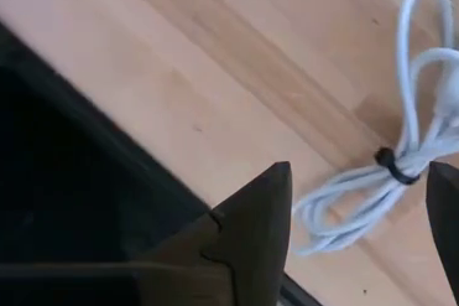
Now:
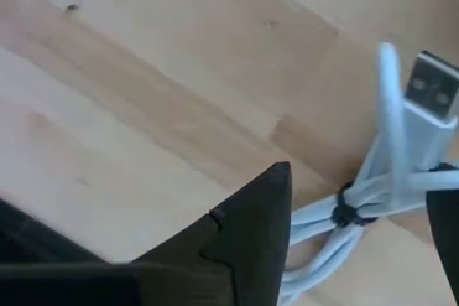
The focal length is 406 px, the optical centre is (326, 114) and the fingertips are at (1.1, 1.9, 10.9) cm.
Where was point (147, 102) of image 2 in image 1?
[264, 72]
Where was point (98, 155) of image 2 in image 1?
[216, 110]
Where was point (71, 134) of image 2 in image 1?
[198, 91]
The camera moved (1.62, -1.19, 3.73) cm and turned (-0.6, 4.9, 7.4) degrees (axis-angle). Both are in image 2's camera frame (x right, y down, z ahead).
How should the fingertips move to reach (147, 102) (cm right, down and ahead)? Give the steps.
In image 1: (264, 72)
Lens distortion: small
Without the rotation = (264, 72) rotated by (0.6, -4.9, -7.4) degrees = (223, 78)
Shift in x = 223 - 147 = 76 px
Pixels from centre = 223 - 326 = -103 px
Depth = (focal length * move right - pixels from centre * move ahead) / shift = (406 * 1.62 - (-103) * 3.73) / 76 = (657.72 - (-384.19)) / 76 = 1041.91 / 76 = 13.7 cm
Right of the camera = (x - centre x) * depth / focal length = (147 - 326) * 13.7 / 406 = -6.0 cm
Down from the camera = (y - centre y) * depth / focal length = (102 - 114) * 13.7 / 406 = -0.4 cm
Offset = (right, down, depth) - fingertips = (-6.0, -0.4, 13.7) - (1.1, 1.9, 10.9) = (-7.1, -2.3, 2.8) cm
Between the fingers? no
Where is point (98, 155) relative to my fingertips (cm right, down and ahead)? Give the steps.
In image 1: (216, 110)
Lens distortion: small
Without the rotation = (216, 110) rotated by (0.6, -4.9, -7.4) degrees = (178, 122)
Shift in x = 178 - 98 = 80 px
Pixels from centre = 178 - 326 = -148 px
Depth = (focal length * move right - pixels from centre * move ahead) / shift = (406 * 1.62 - (-148) * 3.73) / 80 = (657.72 - (-552.04)) / 80 = 1209.76 / 80 = 15.1 cm
Right of the camera = (x - centre x) * depth / focal length = (98 - 326) * 15.1 / 406 = -8.5 cm
Down from the camera = (y - centre y) * depth / focal length = (155 - 114) * 15.1 / 406 = 1.5 cm
Offset = (right, down, depth) - fingertips = (-8.5, 1.5, 15.1) - (1.1, 1.9, 10.9) = (-9.6, -0.4, 4.2) cm
Between the fingers? no
